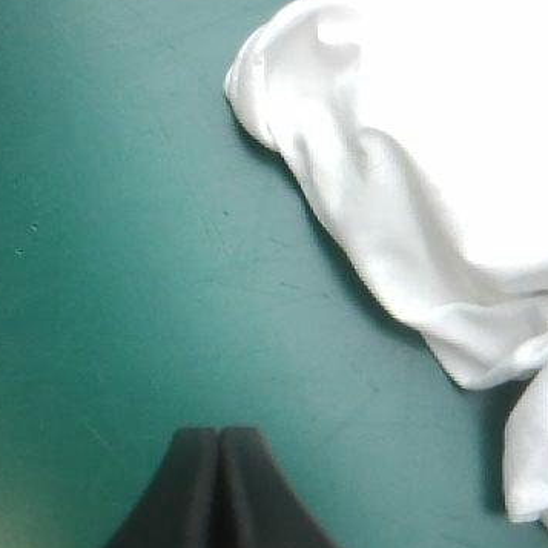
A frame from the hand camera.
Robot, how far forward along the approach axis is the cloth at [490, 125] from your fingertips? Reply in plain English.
Roughly 21.9 centimeters.

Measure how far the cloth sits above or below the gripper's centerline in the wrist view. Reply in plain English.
That's 2.1 centimeters up, gripper frame.

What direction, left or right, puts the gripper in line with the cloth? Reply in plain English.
Right.

